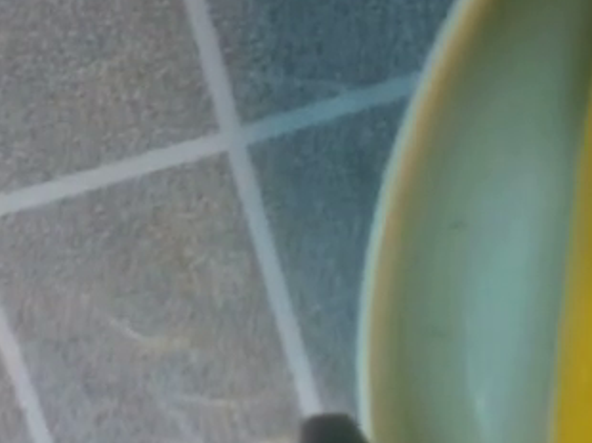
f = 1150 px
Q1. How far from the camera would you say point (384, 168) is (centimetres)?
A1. 15.8 centimetres.

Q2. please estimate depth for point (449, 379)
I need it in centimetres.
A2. 15.8 centimetres.

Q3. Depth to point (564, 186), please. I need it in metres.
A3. 0.152 metres.

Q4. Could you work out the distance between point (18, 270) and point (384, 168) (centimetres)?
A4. 5.3 centimetres.

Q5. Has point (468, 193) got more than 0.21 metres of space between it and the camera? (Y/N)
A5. N.

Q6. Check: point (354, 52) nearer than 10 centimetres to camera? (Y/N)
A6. N.

